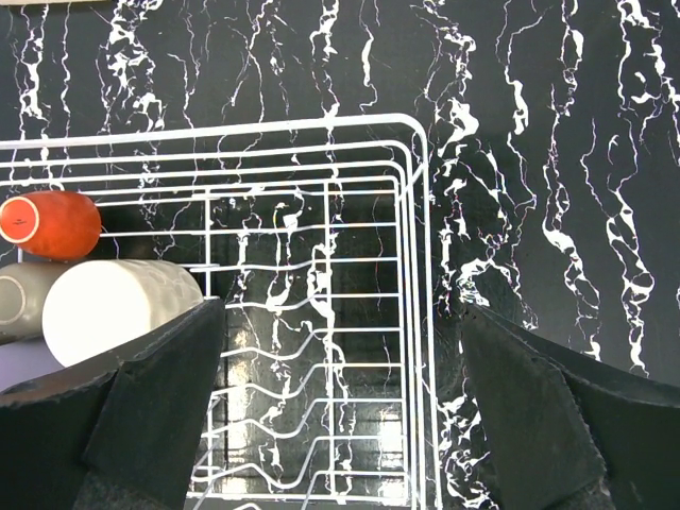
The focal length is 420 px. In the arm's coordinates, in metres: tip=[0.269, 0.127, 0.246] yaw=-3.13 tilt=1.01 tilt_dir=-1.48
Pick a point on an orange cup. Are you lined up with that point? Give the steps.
Orange cup: at (55, 225)
Where the gripper would land if lowered vertically: (374, 315)
Error right in the image ≈ -0.259 m
Error up in the image ≈ 0.076 m
Image right, in the arm's axes = (cos(yaw), sin(yaw)) = (cos(-3.13), sin(-3.13)) = (-1.000, -0.012)
Image up, in the arm's axes = (-sin(yaw), cos(yaw)) = (0.012, -1.000)
Move = error right × image right + error up × image up = -0.259 × (-1.000, -0.012) + 0.076 × (0.012, -1.000) = (0.260, -0.073) m
New position = tip + move = (0.269, 0.127) + (0.260, -0.073) = (0.529, 0.054) m
Distance to move = √(0.260² + (-0.073)²) = 0.270 m
Lined up (within 0.02 m)? 0.270 ≥ 0.02, so no
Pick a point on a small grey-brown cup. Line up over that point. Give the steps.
Small grey-brown cup: at (27, 282)
Where the gripper would land if lowered vertically: (374, 315)
Error right in the image ≈ -0.278 m
Error up in the image ≈ 0.029 m
Image right, in the arm's axes = (cos(yaw), sin(yaw)) = (cos(-3.13), sin(-3.13)) = (-1.000, -0.012)
Image up, in the arm's axes = (-sin(yaw), cos(yaw)) = (0.012, -1.000)
Move = error right × image right + error up × image up = -0.278 × (-1.000, -0.012) + 0.029 × (0.012, -1.000) = (0.278, -0.026) m
New position = tip + move = (0.269, 0.127) + (0.278, -0.026) = (0.547, 0.101) m
Distance to move = √(0.278² + (-0.026)²) = 0.279 m
Lined up to begin with (within 0.02 m)? 0.279 ≥ 0.02, so no
